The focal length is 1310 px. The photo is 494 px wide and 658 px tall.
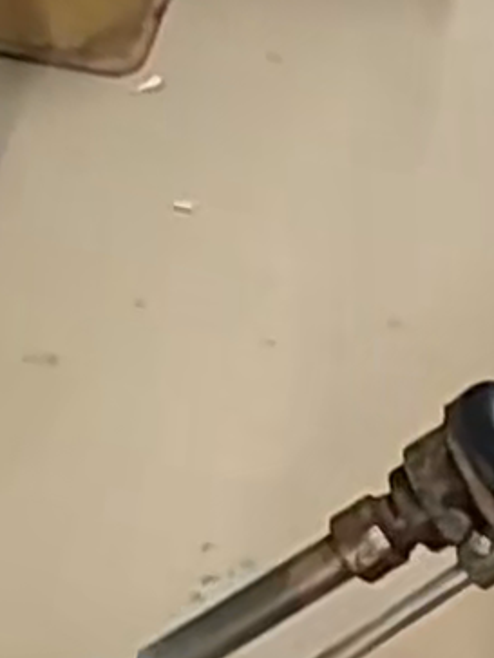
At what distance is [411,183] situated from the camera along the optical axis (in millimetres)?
386

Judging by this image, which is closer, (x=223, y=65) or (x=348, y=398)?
(x=348, y=398)

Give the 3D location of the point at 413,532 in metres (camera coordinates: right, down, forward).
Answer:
(0.027, 0.033, 0.211)

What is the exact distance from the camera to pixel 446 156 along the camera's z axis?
0.393 metres

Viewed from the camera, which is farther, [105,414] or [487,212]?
[487,212]

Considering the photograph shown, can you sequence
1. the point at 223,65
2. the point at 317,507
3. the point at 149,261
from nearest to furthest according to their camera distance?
the point at 317,507
the point at 149,261
the point at 223,65

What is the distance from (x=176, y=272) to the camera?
14.36 inches

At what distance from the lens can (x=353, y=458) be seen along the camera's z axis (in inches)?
13.21

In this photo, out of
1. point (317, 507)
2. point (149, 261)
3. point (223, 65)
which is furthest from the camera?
point (223, 65)

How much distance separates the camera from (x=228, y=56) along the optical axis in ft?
1.365

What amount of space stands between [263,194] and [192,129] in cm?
3.2

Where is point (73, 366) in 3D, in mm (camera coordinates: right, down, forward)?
(-45, 10, 346)

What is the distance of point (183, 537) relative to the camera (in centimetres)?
31.7

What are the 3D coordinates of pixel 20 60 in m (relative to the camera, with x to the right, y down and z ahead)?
(-0.071, -0.085, 0.413)

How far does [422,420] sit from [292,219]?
0.237 ft

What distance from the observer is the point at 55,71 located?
16.17 inches

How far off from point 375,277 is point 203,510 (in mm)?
86

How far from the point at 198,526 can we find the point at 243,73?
159 mm

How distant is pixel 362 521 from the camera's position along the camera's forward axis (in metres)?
0.214

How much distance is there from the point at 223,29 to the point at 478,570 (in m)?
0.264

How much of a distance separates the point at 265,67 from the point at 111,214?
3.00 inches

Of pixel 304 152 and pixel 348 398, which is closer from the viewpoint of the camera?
pixel 348 398

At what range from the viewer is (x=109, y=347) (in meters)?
0.350
